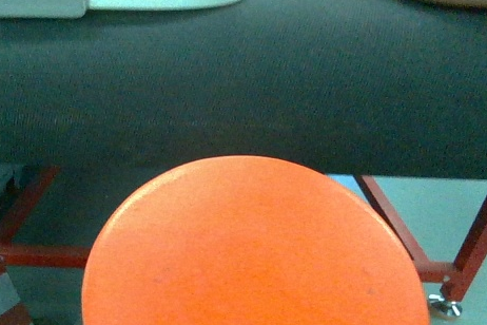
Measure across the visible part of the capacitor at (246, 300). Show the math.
Physical size: about 5.2 cm
Edges: (81, 300), (425, 300)
Size in pixels = 425 - 81 = 344 px
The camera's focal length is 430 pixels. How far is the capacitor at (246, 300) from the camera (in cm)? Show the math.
Depth = focal length * physical size / size in pixels = 430 * 5.2 / 344 = 6.5 cm
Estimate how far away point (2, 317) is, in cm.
71.5
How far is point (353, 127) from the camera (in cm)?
19.9
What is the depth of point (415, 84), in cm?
20.0
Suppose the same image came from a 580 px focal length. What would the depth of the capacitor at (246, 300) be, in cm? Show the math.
Depth = focal length * physical size / size in pixels = 580 * 5.2 / 344 = 8.8 cm
